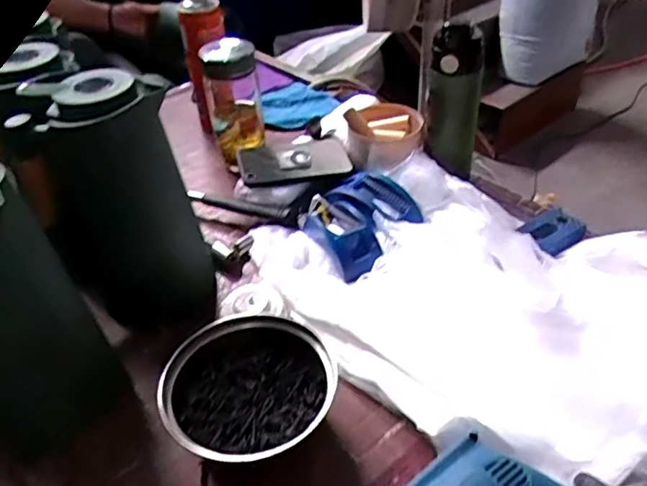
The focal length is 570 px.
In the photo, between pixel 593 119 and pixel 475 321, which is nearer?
pixel 475 321

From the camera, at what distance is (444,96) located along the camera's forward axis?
74.0cm

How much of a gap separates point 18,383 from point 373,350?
1.040 ft

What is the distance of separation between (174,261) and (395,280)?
0.25 metres

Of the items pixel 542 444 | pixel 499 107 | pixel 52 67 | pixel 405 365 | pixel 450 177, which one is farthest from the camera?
pixel 499 107

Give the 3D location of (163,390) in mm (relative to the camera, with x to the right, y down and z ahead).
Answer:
(-138, 127, 489)

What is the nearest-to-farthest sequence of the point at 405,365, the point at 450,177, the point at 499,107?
1. the point at 405,365
2. the point at 450,177
3. the point at 499,107

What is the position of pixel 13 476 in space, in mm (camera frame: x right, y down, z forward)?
(-278, 209, 509)

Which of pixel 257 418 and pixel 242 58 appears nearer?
pixel 257 418

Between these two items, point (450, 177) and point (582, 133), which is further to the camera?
point (582, 133)

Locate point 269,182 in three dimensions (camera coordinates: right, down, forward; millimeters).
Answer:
(-74, -83, 776)

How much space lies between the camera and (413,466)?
0.49 meters

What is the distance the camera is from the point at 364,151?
31.93 inches

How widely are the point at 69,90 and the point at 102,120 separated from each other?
3.7 cm

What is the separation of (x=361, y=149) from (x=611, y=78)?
2002 mm

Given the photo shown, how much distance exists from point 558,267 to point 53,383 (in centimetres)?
50.5

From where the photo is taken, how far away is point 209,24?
0.90 metres

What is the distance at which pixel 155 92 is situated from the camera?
0.55 meters

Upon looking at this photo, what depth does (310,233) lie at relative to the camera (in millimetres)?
721

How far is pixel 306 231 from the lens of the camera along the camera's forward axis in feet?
2.39

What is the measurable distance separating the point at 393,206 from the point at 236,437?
1.263 ft

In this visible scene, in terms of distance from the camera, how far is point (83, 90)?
0.53 metres

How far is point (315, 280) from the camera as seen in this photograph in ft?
2.19
